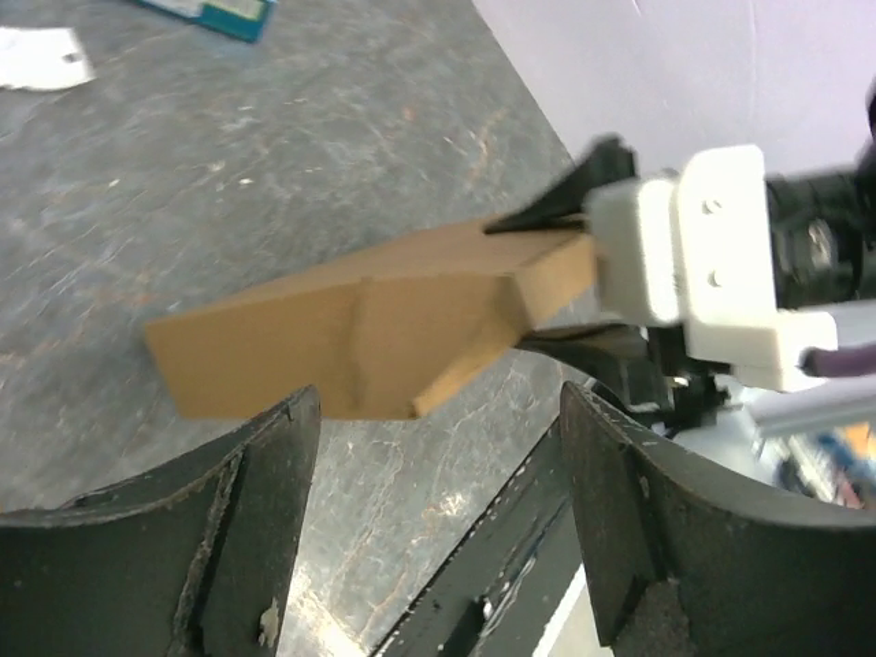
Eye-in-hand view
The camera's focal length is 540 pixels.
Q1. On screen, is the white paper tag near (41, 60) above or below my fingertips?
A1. above

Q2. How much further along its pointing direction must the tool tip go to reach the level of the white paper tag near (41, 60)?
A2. roughly 30.2 centimeters

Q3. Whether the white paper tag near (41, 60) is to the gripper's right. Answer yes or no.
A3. no

